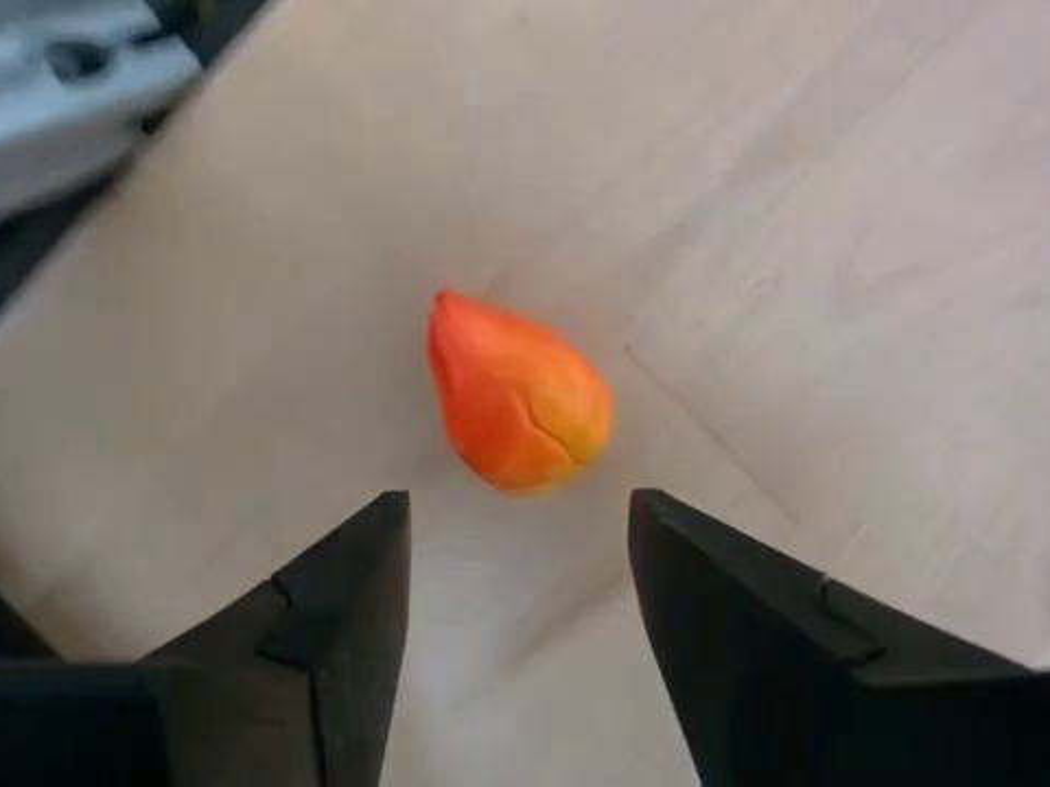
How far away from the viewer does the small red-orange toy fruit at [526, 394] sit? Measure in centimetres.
Estimated at 10.6 centimetres.
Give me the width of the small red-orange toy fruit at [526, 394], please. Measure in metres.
About 0.023 metres across.
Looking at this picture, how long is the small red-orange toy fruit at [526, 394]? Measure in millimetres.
Approximately 33 millimetres.
